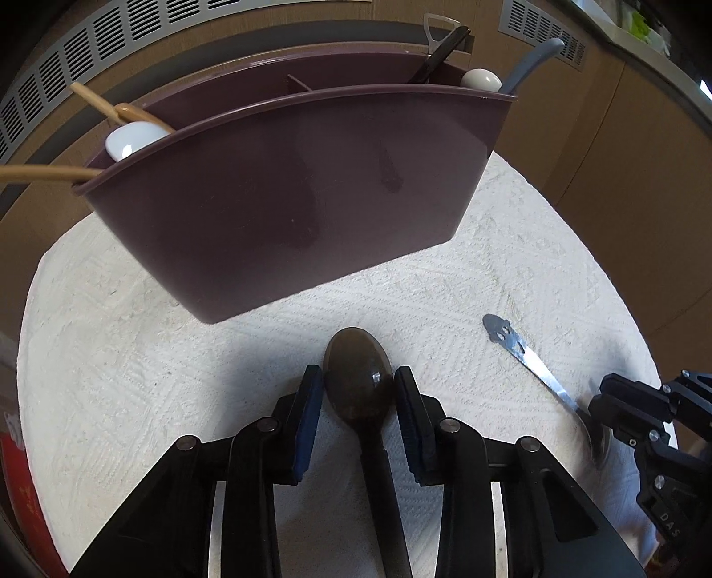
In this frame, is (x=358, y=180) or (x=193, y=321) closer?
(x=358, y=180)

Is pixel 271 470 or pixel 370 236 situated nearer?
pixel 271 470

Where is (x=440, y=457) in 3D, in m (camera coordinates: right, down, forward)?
(0.024, 0.046, 0.068)

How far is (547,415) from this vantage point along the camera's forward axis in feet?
0.377

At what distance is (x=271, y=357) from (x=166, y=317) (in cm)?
7.6

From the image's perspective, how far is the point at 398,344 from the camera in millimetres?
136

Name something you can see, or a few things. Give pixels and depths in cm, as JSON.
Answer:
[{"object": "maroon utensil holder", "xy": [289, 200], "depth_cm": 9.2}, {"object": "dark spoon", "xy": [358, 400], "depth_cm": 11.1}]

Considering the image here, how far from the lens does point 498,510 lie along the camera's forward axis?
0.306ft

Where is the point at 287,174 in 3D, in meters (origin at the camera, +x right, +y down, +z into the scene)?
(-0.023, -0.042, 0.081)

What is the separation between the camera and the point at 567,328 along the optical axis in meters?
0.141

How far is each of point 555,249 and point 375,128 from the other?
0.182 m

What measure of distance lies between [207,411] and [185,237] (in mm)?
85

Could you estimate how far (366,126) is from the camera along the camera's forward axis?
7.6cm

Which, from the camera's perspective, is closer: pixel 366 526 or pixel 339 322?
pixel 366 526

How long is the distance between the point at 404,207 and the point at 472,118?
2.09 inches

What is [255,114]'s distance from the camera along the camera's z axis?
0.192 ft

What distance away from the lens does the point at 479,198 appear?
0.195 metres

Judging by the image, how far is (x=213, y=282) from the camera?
0.112 meters
